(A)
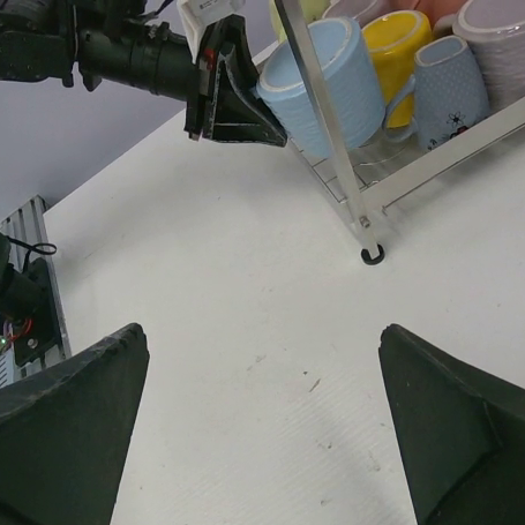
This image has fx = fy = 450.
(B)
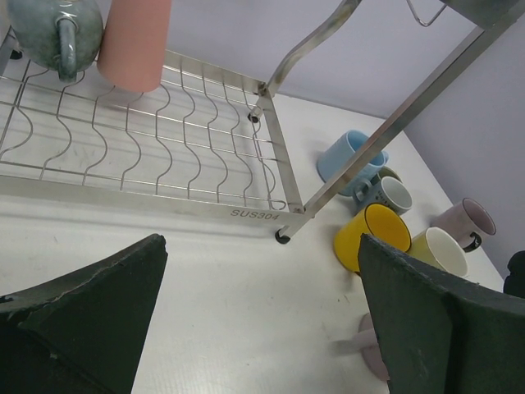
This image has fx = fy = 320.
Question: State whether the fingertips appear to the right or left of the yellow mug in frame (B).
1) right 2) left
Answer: 2

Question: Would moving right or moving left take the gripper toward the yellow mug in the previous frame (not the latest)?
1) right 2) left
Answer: 1

